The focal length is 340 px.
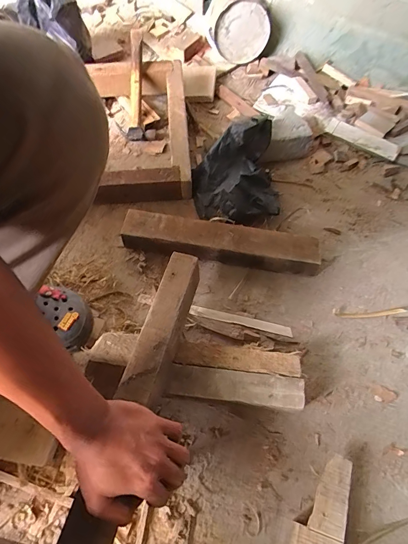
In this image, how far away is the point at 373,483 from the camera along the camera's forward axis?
0.481 metres

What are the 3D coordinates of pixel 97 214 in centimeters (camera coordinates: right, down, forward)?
(-22.4, -12.1, 71.3)

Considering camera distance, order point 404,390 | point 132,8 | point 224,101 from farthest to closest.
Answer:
1. point 132,8
2. point 224,101
3. point 404,390

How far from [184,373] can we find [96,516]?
196mm

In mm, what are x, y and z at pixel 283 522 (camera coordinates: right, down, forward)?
(107, 336, 454)

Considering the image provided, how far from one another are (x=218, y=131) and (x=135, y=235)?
39.4 centimetres

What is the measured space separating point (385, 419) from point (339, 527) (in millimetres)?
174

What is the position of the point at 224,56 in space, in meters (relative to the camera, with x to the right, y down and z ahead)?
(0.061, -0.626, 0.984)

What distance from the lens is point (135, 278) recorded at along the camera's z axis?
0.635 meters

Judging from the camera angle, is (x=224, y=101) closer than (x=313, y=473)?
No

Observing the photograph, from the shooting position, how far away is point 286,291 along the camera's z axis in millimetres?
634

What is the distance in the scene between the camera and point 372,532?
1.480ft

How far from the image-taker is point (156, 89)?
0.856 metres

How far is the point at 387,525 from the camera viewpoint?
45.6 cm

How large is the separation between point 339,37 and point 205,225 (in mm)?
747

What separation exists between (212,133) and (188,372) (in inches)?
23.23

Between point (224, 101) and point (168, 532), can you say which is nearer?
point (168, 532)

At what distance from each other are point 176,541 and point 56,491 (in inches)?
6.79

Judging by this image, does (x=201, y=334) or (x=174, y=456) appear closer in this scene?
(x=174, y=456)

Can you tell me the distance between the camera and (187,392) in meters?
0.477

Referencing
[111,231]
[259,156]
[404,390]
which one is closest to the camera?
[404,390]

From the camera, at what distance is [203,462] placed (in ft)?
1.597

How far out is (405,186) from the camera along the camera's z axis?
777 millimetres
